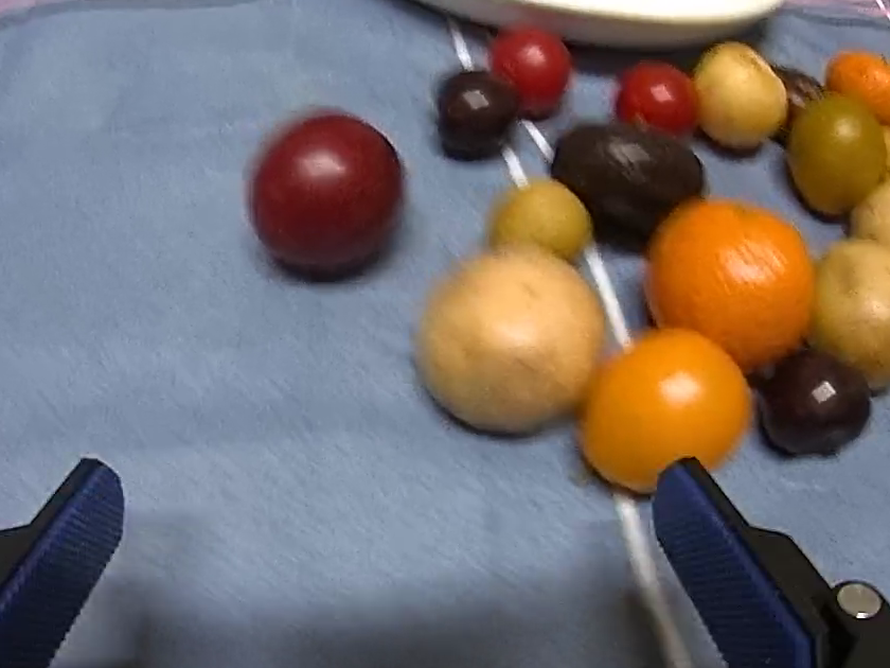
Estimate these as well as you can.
- the tan round fruit at (512, 328) - width: 4.1 cm
